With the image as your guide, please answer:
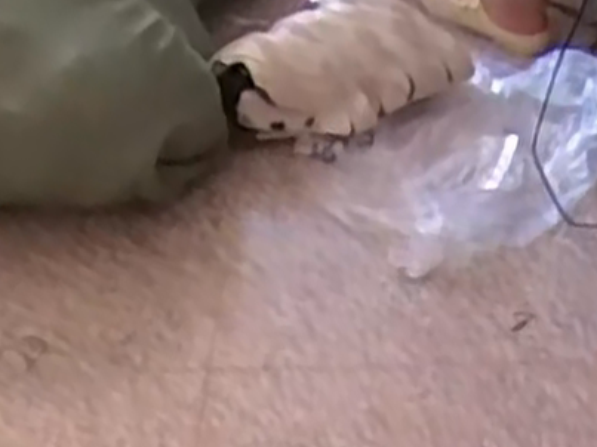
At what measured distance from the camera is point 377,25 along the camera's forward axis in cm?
141.1

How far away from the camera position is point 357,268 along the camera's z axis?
4.030ft

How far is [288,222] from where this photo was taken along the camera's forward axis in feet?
4.262

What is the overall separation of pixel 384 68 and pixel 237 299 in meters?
0.391

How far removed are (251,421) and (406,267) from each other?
0.271 m

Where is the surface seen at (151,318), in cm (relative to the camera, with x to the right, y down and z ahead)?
(-16.0, 10.7, 119.1)

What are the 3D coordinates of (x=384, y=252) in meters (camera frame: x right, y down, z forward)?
(0.102, 0.034, 1.236)

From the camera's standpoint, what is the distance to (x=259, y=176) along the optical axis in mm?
1382

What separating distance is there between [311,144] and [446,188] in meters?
0.199

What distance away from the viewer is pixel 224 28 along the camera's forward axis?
1.605m

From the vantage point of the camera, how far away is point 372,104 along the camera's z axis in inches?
55.31

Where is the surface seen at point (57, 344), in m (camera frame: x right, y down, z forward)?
(-0.259, 0.133, 1.178)

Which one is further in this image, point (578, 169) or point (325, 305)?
point (578, 169)

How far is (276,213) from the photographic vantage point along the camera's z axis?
1.320 m

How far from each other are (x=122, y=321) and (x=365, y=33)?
20.02 inches

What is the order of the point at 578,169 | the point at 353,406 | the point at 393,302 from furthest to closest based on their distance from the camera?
the point at 578,169, the point at 393,302, the point at 353,406

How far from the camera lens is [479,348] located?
44.32 inches

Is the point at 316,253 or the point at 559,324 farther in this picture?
the point at 316,253

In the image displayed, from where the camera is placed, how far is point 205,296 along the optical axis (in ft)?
3.998

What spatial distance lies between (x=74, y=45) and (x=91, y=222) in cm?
27.3

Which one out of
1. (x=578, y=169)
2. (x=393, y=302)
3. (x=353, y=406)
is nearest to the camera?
(x=353, y=406)

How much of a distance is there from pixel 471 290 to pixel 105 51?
47.6 cm
